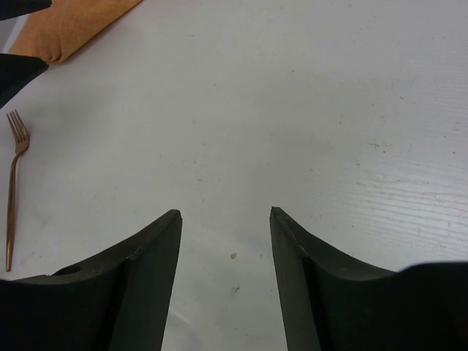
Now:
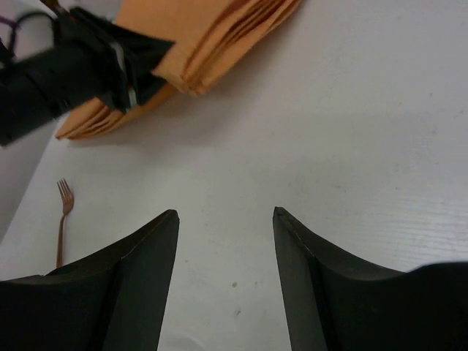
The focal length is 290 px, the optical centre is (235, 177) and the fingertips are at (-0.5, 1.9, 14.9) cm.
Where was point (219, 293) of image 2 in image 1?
[211, 264]
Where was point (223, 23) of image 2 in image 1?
out of view
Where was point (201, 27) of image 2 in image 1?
out of view
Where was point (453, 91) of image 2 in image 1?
out of view
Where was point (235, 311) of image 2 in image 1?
[231, 288]
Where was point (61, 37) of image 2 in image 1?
out of view
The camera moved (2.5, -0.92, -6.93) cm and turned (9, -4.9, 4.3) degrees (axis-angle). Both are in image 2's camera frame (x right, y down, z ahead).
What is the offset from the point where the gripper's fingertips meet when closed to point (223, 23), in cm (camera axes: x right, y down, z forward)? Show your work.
In image 1: out of view, so can't triangulate
Depth ≈ 31.2 cm
Right of the camera ≈ -1.3 cm
Down from the camera ≈ -16.8 cm
Offset = (right, down, depth) − fingertips = (-1.3, -16.8, 31.2) − (-0.5, 1.9, 14.9) = (-0.8, -18.7, 16.3) cm
Would closing now pinch that exact spot? no
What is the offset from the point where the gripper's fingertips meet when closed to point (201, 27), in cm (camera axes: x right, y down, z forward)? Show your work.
In image 1: out of view, so can't triangulate
Depth ≈ 31.1 cm
Right of the camera ≈ -3.7 cm
Down from the camera ≈ -16.3 cm
Offset = (right, down, depth) − fingertips = (-3.7, -16.3, 31.1) − (-0.5, 1.9, 14.9) = (-3.2, -18.2, 16.2) cm
Would closing now pinch that exact spot? no
